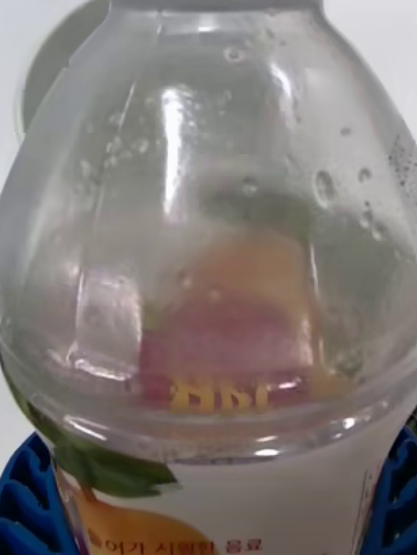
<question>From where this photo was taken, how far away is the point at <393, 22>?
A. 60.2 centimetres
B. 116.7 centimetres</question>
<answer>A</answer>
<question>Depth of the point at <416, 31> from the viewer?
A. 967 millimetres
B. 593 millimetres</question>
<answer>B</answer>
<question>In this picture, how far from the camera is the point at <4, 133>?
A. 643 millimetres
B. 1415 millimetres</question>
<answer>A</answer>
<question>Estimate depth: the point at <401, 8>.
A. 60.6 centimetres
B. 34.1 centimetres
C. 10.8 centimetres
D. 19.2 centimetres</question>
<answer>A</answer>
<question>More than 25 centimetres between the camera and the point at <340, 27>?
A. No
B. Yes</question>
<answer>B</answer>
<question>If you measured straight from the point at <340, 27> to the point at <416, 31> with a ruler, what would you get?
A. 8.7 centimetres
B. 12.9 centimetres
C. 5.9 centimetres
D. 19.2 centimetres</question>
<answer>A</answer>
